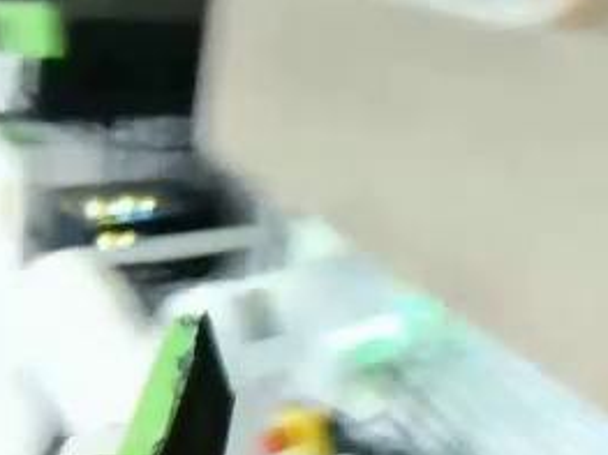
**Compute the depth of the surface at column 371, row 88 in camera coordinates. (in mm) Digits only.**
746

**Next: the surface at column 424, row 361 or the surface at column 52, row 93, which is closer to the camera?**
surface at column 424, row 361

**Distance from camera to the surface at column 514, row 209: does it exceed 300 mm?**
yep

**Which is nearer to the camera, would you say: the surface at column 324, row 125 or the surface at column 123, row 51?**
surface at column 324, row 125

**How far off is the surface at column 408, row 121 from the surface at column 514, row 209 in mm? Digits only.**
132

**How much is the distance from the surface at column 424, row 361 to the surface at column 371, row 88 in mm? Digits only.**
356

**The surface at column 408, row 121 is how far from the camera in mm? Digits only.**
717

